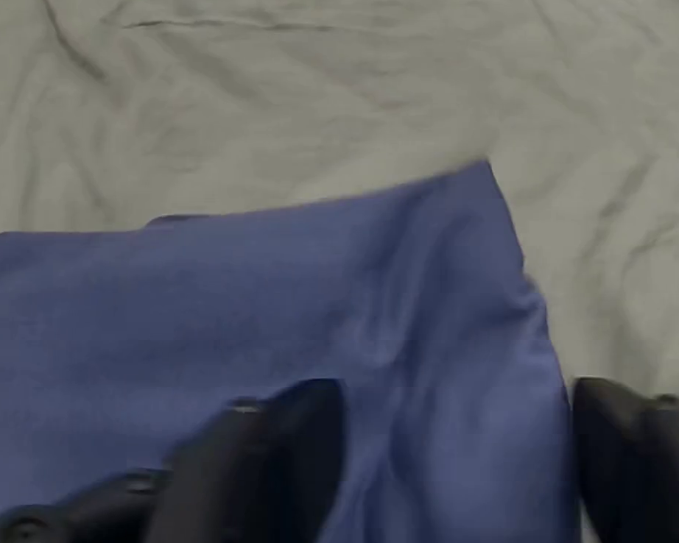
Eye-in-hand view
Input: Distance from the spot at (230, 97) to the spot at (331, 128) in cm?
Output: around 6.1 cm
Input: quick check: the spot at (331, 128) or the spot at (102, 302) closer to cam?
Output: the spot at (102, 302)
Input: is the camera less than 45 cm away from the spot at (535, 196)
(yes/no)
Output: yes
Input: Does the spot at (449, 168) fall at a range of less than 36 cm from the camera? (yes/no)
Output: yes
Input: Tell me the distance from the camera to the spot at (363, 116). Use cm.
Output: around 22.3 cm
